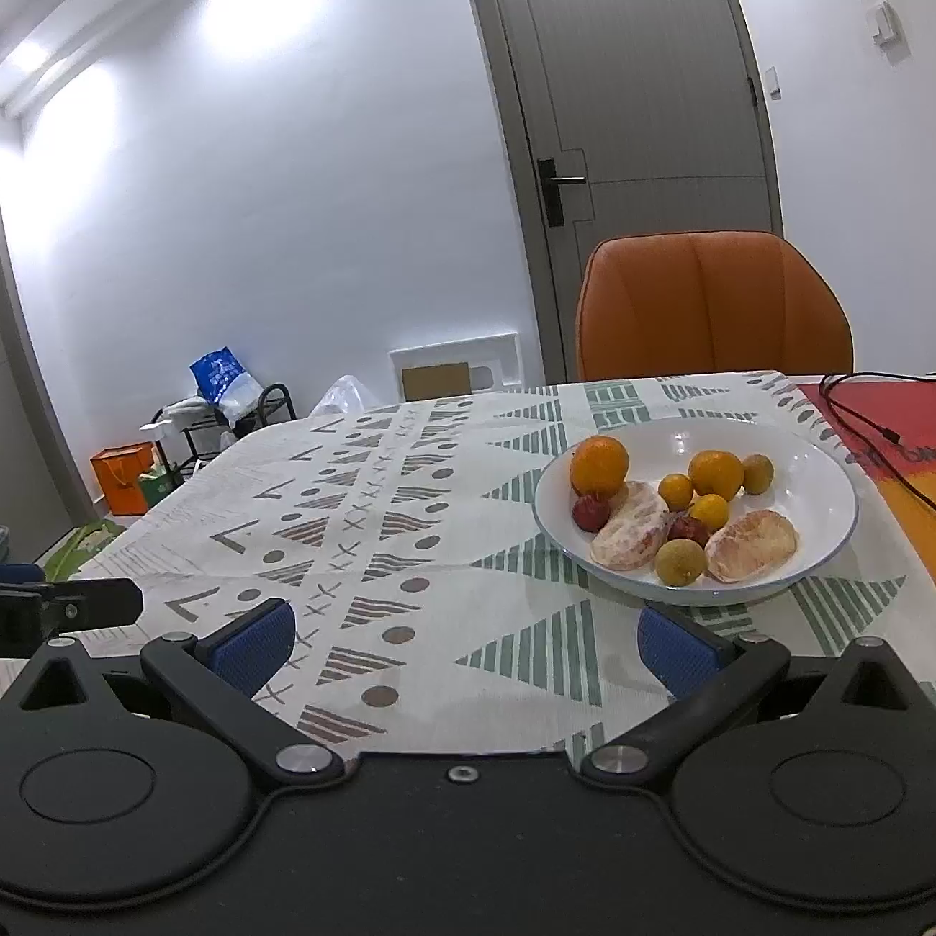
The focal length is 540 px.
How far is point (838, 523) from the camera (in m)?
0.25
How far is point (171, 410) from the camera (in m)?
1.99
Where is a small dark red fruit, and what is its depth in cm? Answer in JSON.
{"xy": [590, 511], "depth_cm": 33.7}
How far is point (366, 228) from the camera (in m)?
1.72
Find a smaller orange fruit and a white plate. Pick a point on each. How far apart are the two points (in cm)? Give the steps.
Smaller orange fruit: at (597, 469), depth ≈ 34.9 cm
White plate: at (813, 492), depth ≈ 29.7 cm
Difference in the image plane ≈ 14.0 cm
Depth difference = 34.9 - 29.7 = 5.2 cm
Distance = √(difference in the image plane² + depth difference²) = √(14.0² + 5.2²) = 14.9 cm
